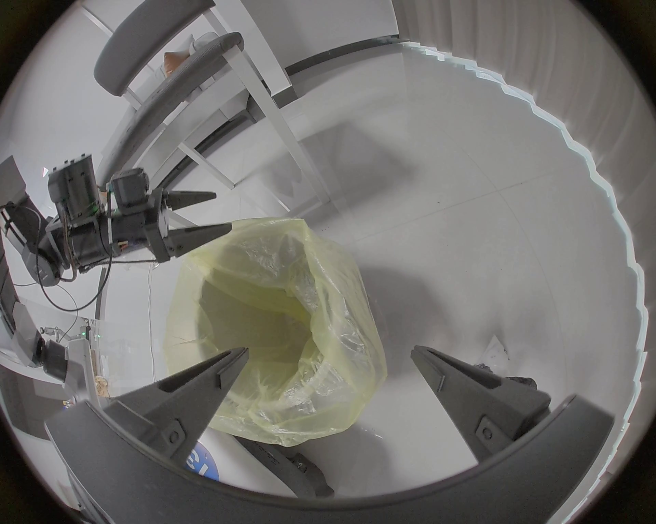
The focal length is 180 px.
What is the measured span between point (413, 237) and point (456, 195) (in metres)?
0.169

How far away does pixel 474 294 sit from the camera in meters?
0.301

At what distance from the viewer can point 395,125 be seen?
0.507 m

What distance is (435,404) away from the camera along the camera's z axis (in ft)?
0.870

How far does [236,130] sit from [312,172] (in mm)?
1086

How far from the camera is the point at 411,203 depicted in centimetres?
40.7

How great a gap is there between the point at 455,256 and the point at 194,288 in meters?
0.493

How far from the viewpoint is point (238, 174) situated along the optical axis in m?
0.729

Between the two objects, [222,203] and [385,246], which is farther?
[222,203]

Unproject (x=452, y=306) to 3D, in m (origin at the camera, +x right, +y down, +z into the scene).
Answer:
(0.258, 0.091, 0.313)

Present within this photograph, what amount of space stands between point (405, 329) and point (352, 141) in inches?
23.82

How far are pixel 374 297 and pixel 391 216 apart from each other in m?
0.201

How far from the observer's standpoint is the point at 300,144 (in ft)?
2.079

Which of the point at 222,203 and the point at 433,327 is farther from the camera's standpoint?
the point at 222,203

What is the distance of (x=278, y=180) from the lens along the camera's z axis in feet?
1.981

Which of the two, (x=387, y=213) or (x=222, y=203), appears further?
(x=222, y=203)

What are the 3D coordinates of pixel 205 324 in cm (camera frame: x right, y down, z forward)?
(-17.1, 8.8, 21.3)

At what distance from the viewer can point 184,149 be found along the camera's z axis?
465 millimetres

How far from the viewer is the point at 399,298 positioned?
0.357 meters

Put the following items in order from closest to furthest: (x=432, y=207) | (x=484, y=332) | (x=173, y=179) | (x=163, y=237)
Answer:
(x=163, y=237), (x=484, y=332), (x=432, y=207), (x=173, y=179)

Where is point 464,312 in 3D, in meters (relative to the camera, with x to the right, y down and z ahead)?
(0.281, 0.104, 0.300)

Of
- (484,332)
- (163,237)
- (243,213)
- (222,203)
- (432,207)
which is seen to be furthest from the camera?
(222,203)

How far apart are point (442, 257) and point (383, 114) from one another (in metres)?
0.598
